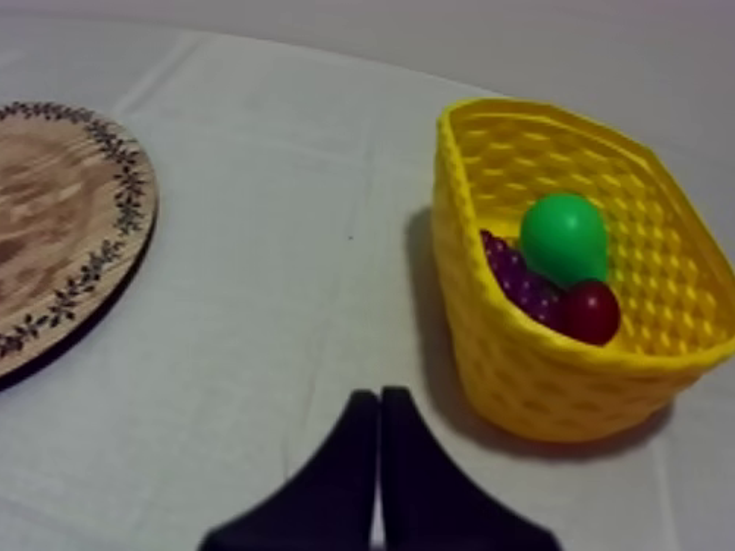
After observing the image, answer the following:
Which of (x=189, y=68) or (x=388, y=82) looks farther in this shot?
(x=388, y=82)

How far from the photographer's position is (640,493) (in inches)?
11.40

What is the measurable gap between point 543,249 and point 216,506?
0.26 meters

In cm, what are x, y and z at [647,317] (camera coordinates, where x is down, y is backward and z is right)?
(2.9, -35.8, 19.2)

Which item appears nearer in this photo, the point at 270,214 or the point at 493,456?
the point at 493,456

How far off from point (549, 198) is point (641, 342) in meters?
0.12

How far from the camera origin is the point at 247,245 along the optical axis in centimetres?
37.2

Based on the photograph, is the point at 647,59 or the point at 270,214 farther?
the point at 647,59

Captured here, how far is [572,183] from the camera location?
0.41m

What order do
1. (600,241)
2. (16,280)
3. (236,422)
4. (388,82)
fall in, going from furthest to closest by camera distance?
(388,82), (600,241), (16,280), (236,422)

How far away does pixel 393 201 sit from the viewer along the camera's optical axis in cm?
43.3

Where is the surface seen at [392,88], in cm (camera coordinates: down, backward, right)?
(-19.2, -56.4, 2.4)

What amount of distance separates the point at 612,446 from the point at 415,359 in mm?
132

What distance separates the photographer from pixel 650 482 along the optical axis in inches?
11.65

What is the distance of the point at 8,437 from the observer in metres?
0.24

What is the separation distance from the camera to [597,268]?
36.5 centimetres

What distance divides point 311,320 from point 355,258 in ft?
0.20

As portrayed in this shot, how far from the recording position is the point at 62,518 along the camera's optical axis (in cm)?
22.5

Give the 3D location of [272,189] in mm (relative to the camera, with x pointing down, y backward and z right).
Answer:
(-64, -418, -71)

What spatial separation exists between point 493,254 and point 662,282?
0.13 m

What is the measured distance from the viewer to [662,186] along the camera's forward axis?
14.22 inches

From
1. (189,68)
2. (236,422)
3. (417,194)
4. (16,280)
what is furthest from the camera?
(189,68)

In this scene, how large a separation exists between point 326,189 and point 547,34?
13.14 inches
